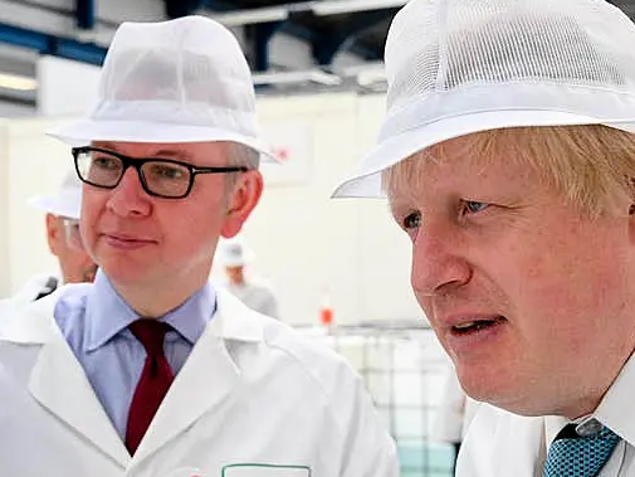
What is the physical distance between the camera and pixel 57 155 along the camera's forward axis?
19.1 feet

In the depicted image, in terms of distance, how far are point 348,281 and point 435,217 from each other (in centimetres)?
431

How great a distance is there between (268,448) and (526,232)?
0.68 m

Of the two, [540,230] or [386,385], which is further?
[386,385]

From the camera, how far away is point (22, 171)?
19.4 ft

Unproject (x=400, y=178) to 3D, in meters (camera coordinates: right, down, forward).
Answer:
(0.09, -0.06, 0.97)

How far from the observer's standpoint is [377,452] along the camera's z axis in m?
1.49

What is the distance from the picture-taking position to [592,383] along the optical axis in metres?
0.95

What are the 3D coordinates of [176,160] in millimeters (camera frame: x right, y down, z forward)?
(-223, -123, 1497)

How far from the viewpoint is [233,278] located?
496 centimetres

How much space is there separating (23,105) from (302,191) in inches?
199

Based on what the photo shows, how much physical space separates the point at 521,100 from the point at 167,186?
75 centimetres

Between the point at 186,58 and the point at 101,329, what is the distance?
46 cm

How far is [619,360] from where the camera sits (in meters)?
0.96

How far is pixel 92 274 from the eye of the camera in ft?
8.21

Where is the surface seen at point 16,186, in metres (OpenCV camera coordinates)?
(-1.87, -0.32, 5.94)

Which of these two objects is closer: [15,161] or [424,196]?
[424,196]

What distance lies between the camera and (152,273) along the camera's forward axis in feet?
4.80

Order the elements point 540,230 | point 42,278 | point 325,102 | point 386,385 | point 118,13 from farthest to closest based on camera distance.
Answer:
point 118,13 → point 325,102 → point 386,385 → point 42,278 → point 540,230

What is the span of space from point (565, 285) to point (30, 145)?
544 centimetres

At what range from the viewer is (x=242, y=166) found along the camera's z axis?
1574 mm

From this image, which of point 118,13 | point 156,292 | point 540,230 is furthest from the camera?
point 118,13

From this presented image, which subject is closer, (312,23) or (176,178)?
(176,178)
